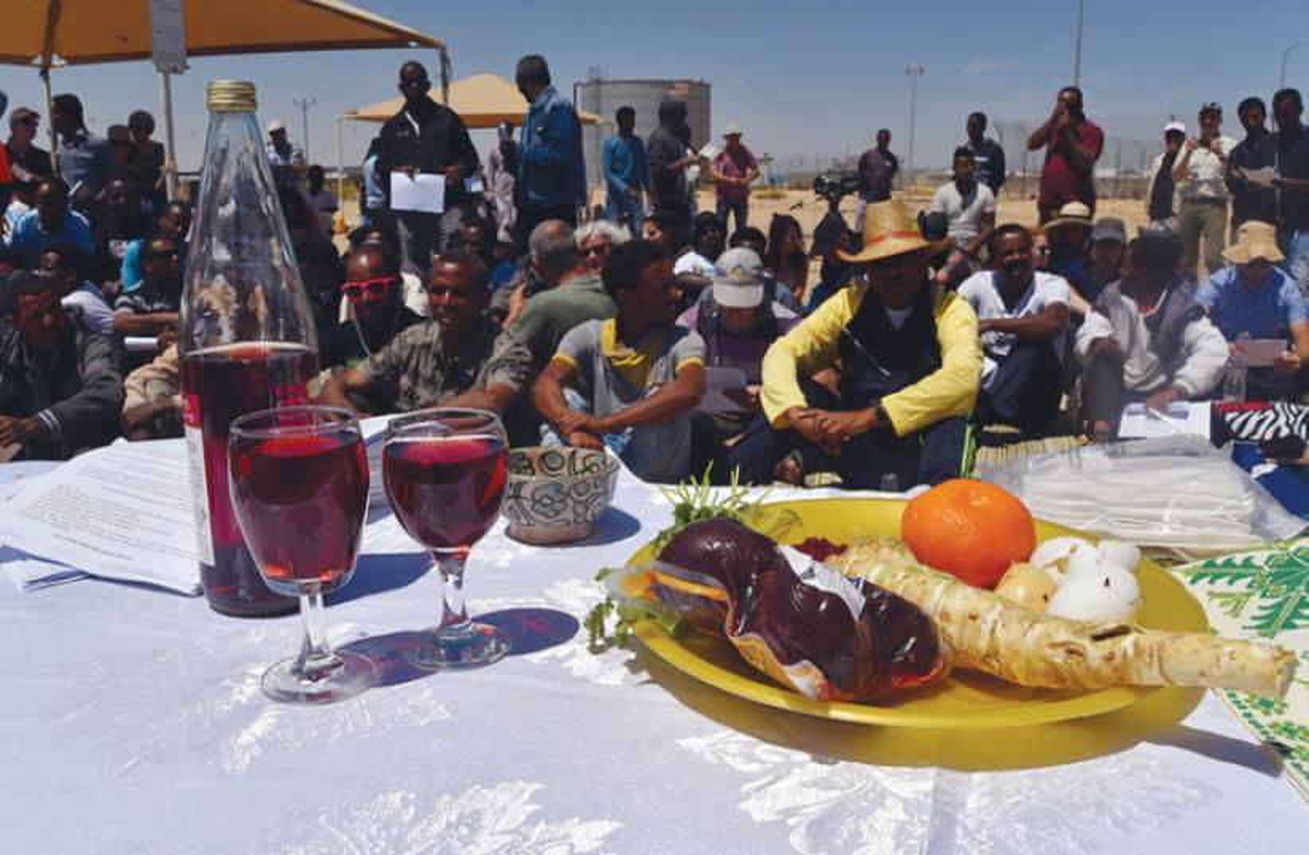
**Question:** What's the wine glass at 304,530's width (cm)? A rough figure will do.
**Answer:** 5 cm

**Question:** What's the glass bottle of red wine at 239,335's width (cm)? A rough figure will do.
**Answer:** 8 cm

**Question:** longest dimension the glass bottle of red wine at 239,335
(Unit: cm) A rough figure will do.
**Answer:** 31 cm

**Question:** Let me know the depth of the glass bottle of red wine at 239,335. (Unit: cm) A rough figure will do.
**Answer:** 85 cm

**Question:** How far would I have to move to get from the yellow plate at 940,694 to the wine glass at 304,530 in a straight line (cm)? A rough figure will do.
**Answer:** 32 cm

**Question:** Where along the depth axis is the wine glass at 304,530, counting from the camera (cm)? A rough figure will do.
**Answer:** 67 cm

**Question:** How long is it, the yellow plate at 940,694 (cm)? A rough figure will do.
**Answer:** 28 cm

